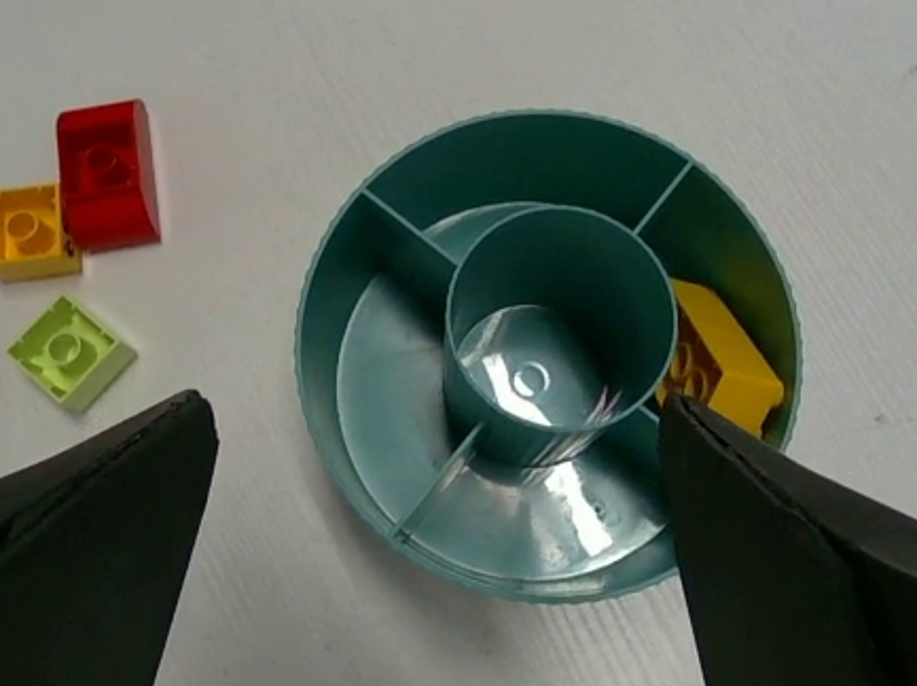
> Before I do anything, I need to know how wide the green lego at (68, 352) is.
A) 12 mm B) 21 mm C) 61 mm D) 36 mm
D
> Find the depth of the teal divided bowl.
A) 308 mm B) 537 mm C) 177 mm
A
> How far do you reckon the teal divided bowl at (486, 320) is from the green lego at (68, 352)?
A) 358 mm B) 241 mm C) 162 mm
C
